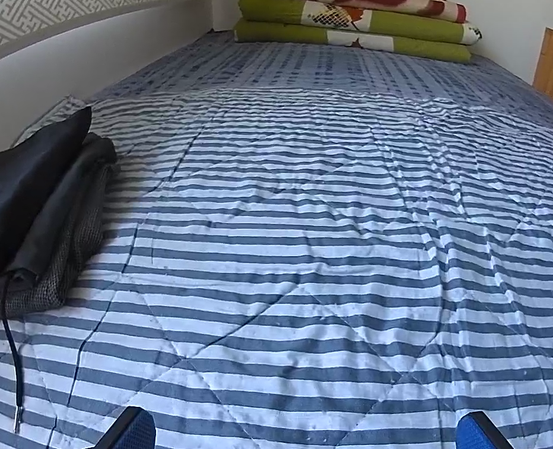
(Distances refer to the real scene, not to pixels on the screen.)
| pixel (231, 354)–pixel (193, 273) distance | 8.8 cm |
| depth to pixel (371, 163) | 43.8 cm |
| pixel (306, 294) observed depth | 27.1 cm |
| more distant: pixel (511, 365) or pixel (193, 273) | pixel (193, 273) |
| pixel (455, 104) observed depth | 64.6 cm |
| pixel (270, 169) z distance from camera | 42.8 cm |
